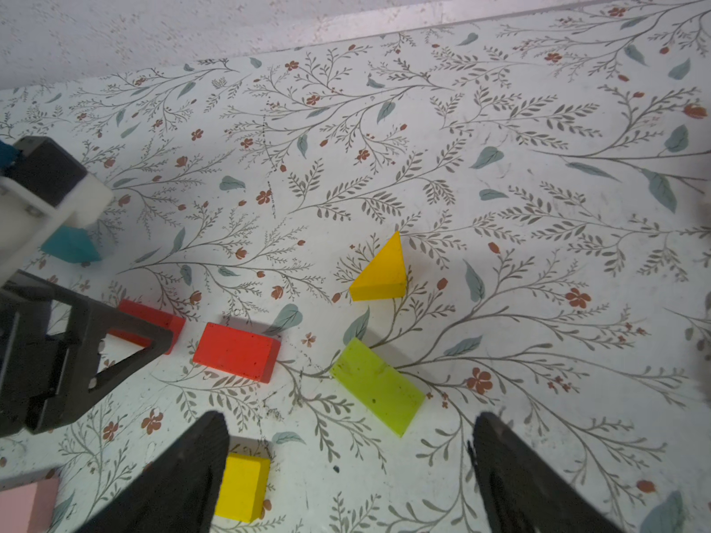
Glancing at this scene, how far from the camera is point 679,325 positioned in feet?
0.66

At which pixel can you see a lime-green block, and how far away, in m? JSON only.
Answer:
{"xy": [377, 385], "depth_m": 0.201}

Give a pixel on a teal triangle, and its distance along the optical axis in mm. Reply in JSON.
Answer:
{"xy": [69, 244], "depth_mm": 280}

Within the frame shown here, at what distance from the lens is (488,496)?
0.09 meters

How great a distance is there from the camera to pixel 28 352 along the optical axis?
150 millimetres

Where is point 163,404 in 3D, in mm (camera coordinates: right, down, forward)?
(-151, 102, 234)

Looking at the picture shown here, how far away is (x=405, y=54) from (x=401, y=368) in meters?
0.34

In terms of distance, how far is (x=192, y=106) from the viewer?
1.259ft

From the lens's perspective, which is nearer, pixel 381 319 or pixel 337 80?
pixel 381 319

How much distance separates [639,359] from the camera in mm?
196

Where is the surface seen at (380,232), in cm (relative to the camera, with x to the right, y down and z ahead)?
(2.2, -2.8, 26.4)

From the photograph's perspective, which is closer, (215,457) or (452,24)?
(215,457)

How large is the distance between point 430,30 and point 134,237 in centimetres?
41.2

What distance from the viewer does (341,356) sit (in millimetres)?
212

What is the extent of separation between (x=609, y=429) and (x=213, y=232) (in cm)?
33.8

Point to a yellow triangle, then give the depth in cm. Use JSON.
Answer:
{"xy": [381, 272], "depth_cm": 21.7}

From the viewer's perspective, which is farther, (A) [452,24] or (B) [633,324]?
(A) [452,24]

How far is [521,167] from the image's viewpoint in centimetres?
26.7

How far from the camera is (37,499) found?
0.21 m

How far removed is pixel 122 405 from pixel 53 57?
22.11 inches
